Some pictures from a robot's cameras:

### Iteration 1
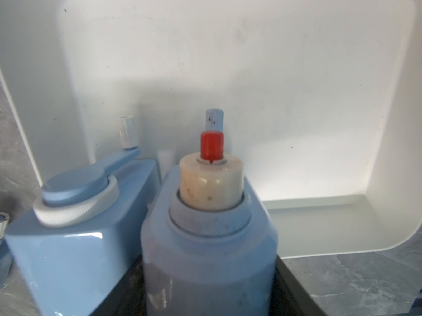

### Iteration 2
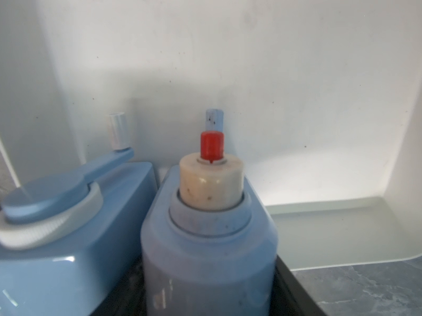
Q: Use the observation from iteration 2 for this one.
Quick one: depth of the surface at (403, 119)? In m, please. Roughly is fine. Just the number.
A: 0.14
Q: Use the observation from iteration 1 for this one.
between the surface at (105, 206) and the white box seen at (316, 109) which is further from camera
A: white box seen at (316, 109)
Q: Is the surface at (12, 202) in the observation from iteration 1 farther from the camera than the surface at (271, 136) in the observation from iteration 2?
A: Yes.
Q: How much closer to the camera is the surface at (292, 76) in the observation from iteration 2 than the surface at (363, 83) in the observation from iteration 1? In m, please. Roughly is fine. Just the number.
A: 0.02
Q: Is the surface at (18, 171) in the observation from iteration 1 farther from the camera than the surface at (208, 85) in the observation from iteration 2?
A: Yes.
